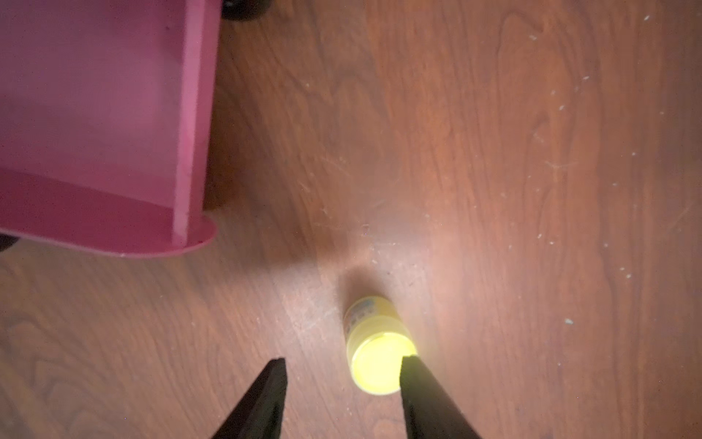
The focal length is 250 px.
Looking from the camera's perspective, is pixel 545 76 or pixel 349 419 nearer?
pixel 545 76

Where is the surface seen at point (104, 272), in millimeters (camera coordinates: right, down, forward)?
(-131, 25, 133)

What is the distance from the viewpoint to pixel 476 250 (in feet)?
0.492

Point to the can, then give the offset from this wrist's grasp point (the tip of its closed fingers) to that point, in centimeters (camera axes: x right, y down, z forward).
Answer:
(372, 342), offset (1.2, 0.1, 2.0)

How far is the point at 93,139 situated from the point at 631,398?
38.4 centimetres

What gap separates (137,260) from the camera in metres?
0.133

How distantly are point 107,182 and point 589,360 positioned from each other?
12.58 inches

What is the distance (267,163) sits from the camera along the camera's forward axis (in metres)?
0.128

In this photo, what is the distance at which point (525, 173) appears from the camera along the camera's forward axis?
14.2 cm

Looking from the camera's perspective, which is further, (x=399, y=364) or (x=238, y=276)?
(x=238, y=276)

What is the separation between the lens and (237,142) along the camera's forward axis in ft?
0.408

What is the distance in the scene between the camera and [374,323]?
0.124 meters

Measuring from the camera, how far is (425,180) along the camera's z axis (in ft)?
0.451

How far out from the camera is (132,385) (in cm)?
14.9

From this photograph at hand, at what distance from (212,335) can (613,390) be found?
11.37 inches

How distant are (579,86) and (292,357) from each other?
219 mm

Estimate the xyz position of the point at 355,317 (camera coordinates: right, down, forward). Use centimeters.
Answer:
(0.5, 4.8, 13.5)

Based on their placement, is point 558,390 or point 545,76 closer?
point 545,76
